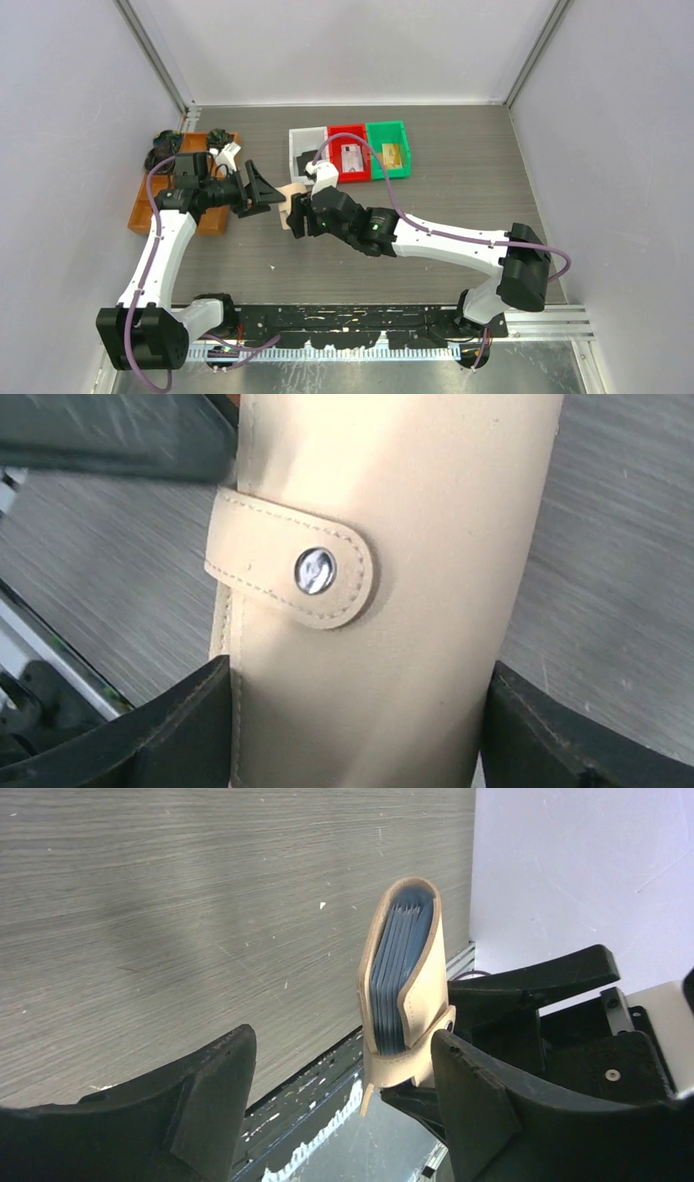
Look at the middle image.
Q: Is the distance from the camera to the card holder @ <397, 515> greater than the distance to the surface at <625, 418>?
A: nope
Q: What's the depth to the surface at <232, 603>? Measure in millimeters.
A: about 130 mm
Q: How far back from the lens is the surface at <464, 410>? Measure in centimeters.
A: about 11.5 cm
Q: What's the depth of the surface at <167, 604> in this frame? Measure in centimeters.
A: about 41.7 cm
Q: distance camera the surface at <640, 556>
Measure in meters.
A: about 0.298 m
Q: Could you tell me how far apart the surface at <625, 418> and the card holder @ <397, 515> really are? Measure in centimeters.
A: about 25.8 cm
